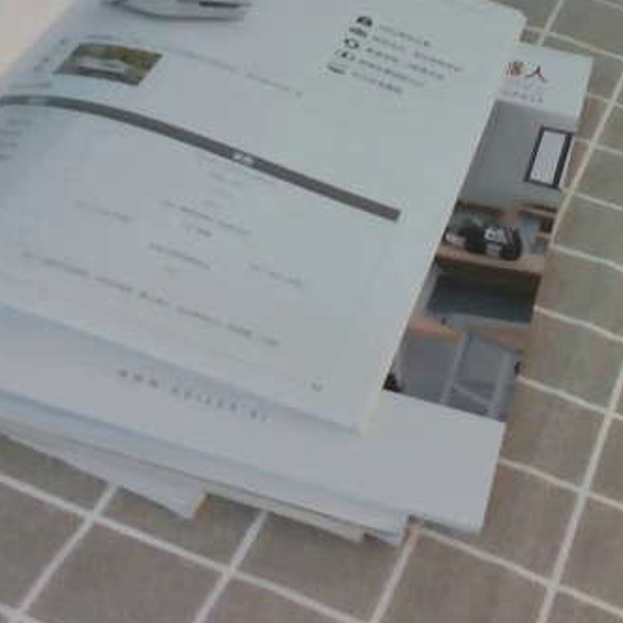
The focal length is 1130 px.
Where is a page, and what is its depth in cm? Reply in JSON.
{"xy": [211, 181], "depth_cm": 45.9}
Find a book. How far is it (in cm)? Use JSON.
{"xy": [167, 156], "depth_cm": 46.4}
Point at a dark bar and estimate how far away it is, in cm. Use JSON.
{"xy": [109, 113], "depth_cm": 47.6}
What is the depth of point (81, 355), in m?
0.395
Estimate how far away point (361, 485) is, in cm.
37.9
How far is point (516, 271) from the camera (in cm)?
46.4
